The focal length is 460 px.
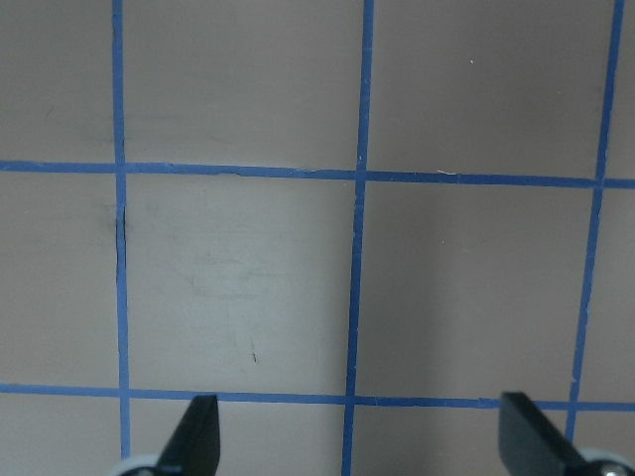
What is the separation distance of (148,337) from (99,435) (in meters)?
0.125

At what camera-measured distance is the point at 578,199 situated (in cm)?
46.4

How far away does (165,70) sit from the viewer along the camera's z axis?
1.462 feet

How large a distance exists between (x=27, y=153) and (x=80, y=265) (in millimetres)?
123

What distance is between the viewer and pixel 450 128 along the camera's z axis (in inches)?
17.88

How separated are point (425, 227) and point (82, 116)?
35.8cm

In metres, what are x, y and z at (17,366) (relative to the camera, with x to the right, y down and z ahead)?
(-0.322, 0.137, 0.484)

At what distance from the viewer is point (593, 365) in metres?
0.486

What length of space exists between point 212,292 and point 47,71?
26.9cm

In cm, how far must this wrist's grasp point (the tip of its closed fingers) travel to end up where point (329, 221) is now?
31.4

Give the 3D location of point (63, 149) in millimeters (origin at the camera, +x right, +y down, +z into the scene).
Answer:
(-256, -87, 455)

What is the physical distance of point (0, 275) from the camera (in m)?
0.471

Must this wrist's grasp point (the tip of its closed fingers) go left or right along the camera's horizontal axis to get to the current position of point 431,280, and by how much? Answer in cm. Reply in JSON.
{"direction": "right", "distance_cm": 10.1}

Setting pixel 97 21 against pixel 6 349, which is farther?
pixel 6 349

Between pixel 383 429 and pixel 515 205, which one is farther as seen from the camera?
pixel 383 429

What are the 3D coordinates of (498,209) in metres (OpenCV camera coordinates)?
(0.179, -0.028, 0.465)

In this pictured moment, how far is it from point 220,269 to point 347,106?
0.208 metres

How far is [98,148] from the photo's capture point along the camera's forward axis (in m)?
0.455

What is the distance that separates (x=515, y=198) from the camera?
1.520 feet

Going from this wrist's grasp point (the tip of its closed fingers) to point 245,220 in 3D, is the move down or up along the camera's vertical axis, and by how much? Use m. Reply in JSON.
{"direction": "up", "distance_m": 0.075}

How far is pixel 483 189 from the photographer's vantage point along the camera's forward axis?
46.2 centimetres

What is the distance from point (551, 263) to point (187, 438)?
1.465 ft

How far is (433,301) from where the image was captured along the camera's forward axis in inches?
18.76

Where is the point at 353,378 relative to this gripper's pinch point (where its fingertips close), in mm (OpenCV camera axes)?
(22, 91, 326)

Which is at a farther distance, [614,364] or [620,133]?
[614,364]
